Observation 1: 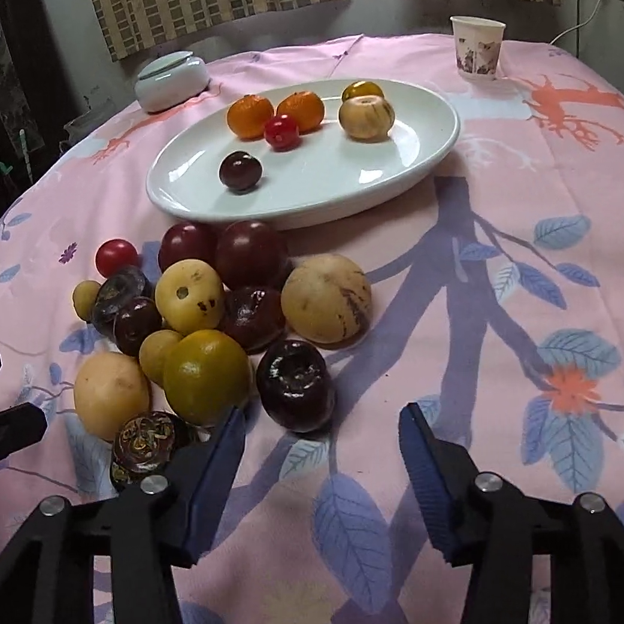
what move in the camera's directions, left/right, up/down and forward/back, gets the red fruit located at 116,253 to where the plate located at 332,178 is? right 152mm, up 57mm and forward 29mm
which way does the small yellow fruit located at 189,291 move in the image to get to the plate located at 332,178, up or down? up
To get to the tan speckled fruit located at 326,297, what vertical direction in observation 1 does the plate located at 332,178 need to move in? down
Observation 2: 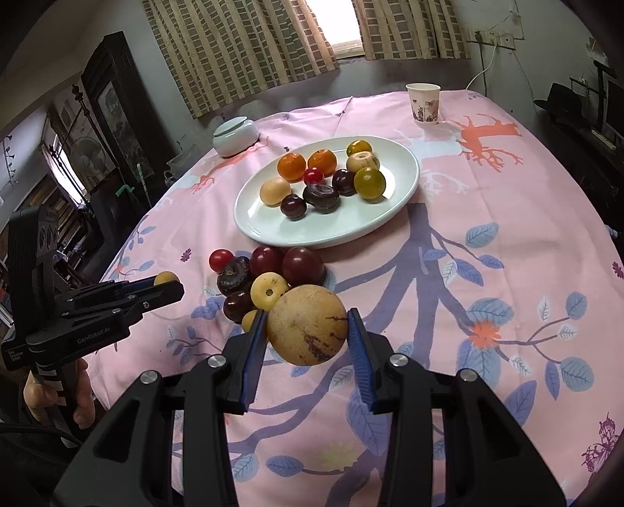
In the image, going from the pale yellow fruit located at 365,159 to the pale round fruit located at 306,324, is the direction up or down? down
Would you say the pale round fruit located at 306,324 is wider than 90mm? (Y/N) N
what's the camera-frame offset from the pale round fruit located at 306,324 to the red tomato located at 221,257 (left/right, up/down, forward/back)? left 104mm, up 27mm and forward 176mm
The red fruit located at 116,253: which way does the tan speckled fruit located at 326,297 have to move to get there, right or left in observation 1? left
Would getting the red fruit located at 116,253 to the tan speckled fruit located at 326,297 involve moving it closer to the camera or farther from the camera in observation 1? closer
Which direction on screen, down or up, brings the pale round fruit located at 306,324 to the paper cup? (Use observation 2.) up
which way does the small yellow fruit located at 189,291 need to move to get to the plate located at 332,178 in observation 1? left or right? right
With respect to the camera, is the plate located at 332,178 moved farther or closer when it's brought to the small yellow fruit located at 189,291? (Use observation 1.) closer
